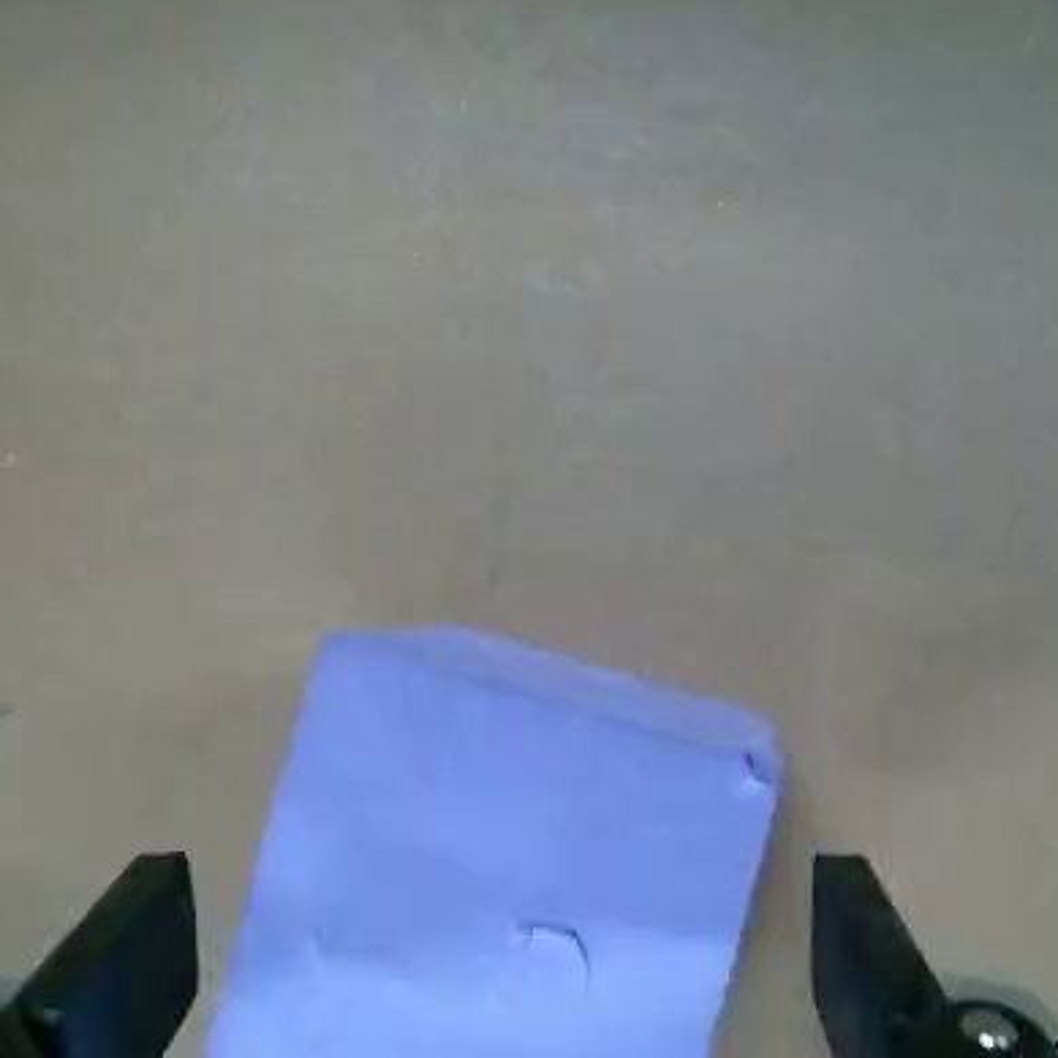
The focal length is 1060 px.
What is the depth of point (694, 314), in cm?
19.4
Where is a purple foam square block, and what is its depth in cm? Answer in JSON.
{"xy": [515, 839], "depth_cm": 13.0}
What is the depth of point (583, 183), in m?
0.199
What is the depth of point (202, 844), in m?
0.197
